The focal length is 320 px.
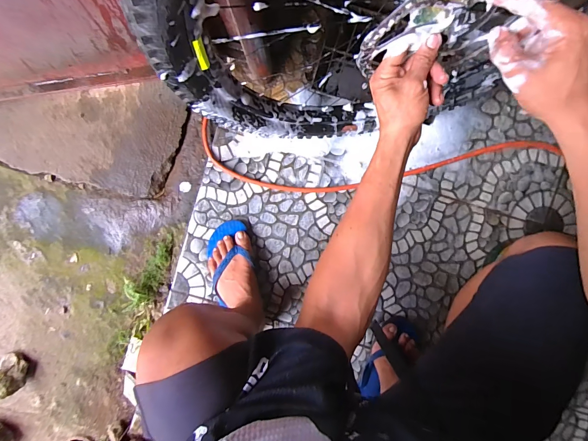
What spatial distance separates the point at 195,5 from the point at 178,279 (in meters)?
0.580

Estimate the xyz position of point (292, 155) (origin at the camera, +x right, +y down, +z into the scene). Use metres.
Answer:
(-0.004, -0.151, 0.747)

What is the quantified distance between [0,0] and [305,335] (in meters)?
0.585

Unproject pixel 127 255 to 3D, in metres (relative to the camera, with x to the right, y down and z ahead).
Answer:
(-0.407, 0.085, 0.773)

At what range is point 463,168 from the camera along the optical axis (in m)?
0.763

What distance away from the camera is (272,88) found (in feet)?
2.408

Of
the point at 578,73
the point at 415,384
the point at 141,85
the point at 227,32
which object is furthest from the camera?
the point at 141,85

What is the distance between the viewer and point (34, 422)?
792mm

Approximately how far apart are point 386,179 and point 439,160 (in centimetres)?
42.8

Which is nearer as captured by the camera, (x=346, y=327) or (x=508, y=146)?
(x=346, y=327)

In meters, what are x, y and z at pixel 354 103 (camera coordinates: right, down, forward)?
(0.124, -0.240, 0.664)

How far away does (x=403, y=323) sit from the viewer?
77.4 cm

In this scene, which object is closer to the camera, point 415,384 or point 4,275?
point 415,384

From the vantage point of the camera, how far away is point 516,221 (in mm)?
783

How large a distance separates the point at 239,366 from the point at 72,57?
652 millimetres

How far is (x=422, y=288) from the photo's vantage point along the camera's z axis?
0.775 metres

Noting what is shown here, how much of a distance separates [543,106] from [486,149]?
19.19 inches

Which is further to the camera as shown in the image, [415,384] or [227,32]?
[227,32]

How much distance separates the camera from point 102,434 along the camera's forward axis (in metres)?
0.781

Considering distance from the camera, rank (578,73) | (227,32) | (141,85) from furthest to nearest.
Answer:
(141,85), (227,32), (578,73)

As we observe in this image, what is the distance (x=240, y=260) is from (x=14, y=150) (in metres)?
0.590

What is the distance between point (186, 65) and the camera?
0.384 m

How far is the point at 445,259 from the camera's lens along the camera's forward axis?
772mm
